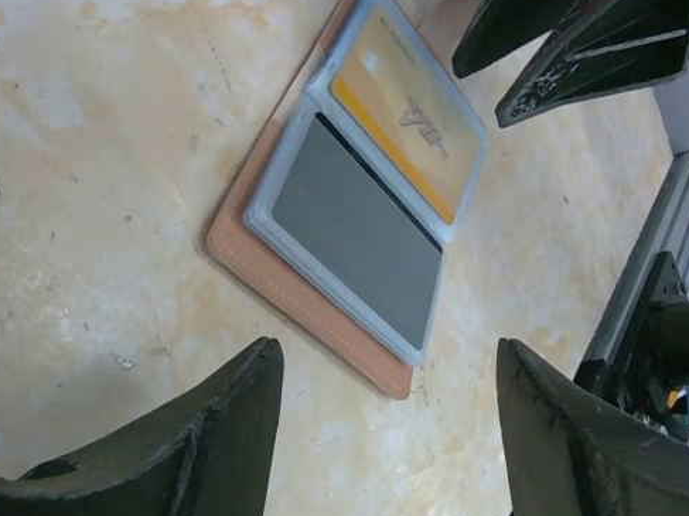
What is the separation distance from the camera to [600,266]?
41.8 cm

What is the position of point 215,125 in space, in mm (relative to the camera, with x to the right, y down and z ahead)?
(-41, -43, 203)

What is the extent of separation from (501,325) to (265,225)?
6.42 inches

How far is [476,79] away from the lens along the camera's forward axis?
333mm

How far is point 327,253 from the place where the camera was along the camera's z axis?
21.1 cm

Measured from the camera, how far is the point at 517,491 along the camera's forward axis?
12.0 centimetres

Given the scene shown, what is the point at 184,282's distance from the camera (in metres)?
0.18

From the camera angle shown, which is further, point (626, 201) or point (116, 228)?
point (626, 201)

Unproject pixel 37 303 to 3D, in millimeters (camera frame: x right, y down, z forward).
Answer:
(-75, 11, 155)

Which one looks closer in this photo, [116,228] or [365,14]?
[116,228]

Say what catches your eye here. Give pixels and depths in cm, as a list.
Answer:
- grey card (358, 232): 22.5 cm
- orange-yellow card (410, 126): 25.9 cm

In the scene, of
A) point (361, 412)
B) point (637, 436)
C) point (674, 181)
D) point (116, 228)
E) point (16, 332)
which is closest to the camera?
point (637, 436)

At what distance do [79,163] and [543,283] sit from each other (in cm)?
26.5

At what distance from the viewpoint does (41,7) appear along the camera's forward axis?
16.9cm

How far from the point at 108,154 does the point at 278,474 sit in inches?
4.34

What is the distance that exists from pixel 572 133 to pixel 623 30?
7.48 inches

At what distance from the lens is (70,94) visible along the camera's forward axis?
170 mm

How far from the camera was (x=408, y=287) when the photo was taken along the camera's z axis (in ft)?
0.79
